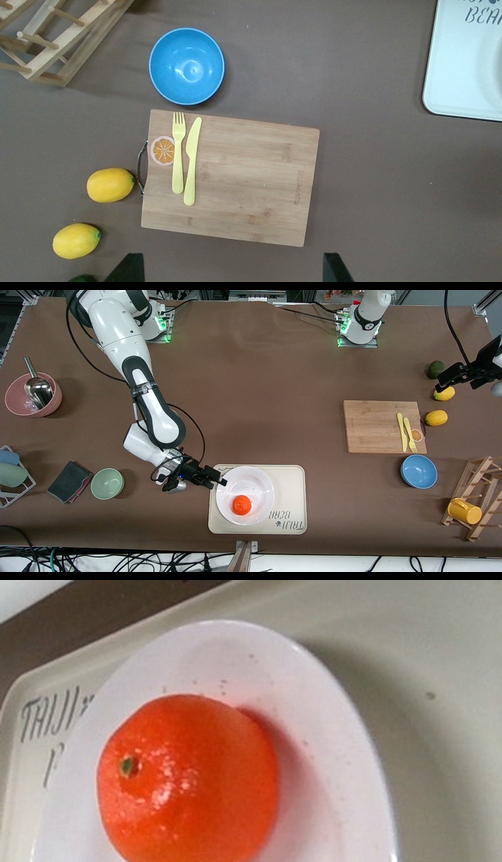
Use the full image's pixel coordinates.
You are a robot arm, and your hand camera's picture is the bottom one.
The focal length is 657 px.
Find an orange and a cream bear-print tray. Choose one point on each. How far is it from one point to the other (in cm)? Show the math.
Orange: pixel (188, 788), depth: about 23.9 cm
Cream bear-print tray: pixel (467, 646), depth: about 22.3 cm
Difference across the image: about 10.7 cm
Depth difference = 23.9 - 22.3 = 1.6 cm
Total distance = sqrt(difference across the image^2 + depth difference^2) = sqrt(10.7^2 + 1.6^2) = 10.8 cm
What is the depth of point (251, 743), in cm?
25.6
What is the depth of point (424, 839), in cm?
22.0
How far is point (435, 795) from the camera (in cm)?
22.1
